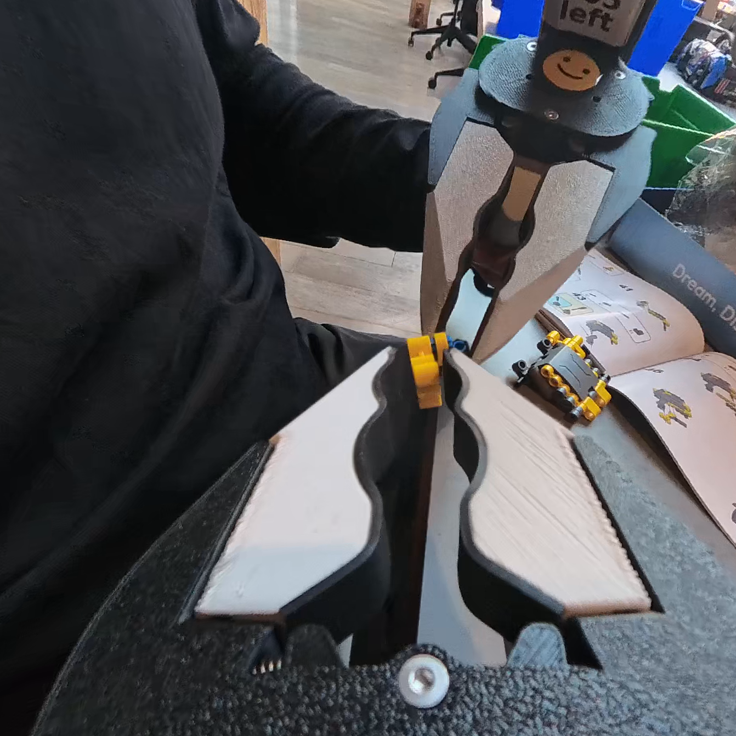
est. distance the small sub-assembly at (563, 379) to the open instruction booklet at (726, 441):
4.7 in.
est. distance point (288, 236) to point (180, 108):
7.3 in.
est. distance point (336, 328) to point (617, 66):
11.2 in.
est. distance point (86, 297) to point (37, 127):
1.9 in.
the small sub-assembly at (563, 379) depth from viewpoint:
10.6 in.
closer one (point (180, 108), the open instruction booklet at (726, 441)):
Point (180, 108).
